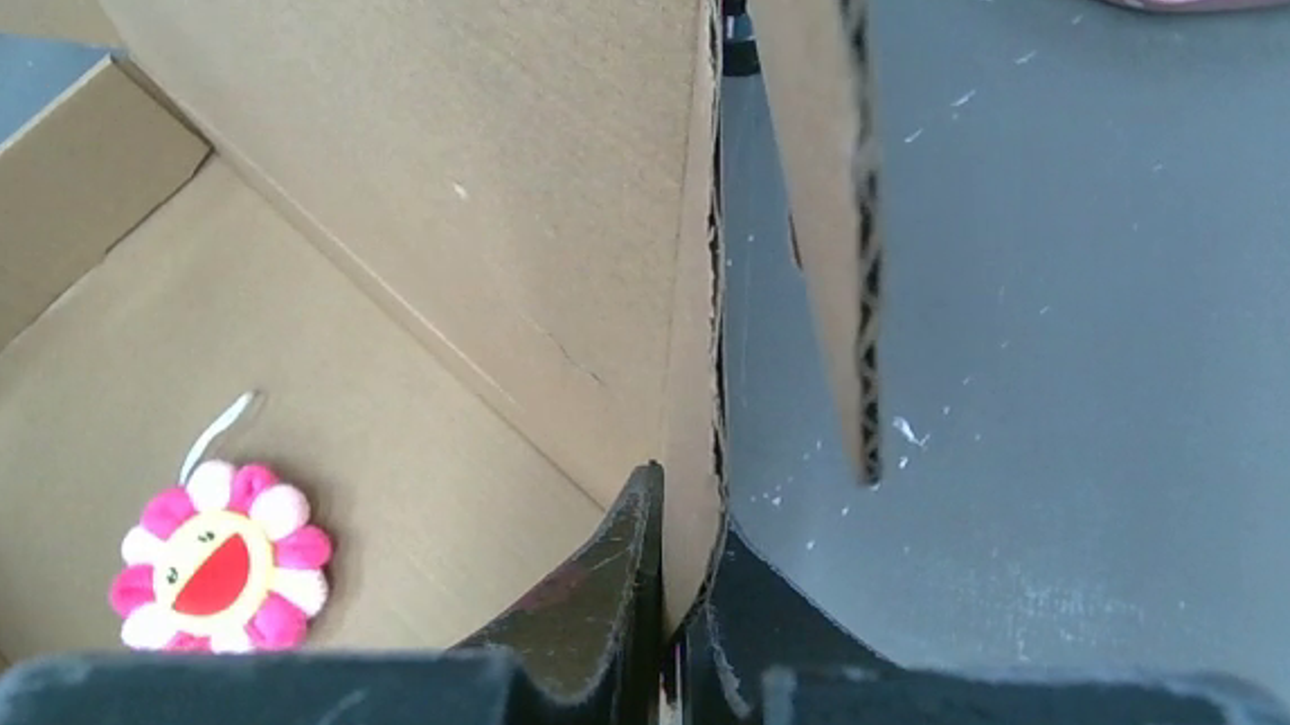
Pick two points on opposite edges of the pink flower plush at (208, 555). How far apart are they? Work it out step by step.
Physical span: about 7.1 cm
Endpoints: (121, 552), (326, 560)
Apparent span = sqrt((326 - 121)^2 + (560 - 552)^2) = 205 px
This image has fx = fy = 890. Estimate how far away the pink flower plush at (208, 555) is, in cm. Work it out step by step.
Distance = focal length * physical span / apparent span = 890 * 7.1 / 205 = 30.8 cm
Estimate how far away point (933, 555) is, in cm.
28.2
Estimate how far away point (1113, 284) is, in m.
0.29
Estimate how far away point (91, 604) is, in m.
0.32
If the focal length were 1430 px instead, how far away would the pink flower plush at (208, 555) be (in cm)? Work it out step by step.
Distance = focal length * physical span / apparent span = 1430 * 7.1 / 205 = 49.5 cm
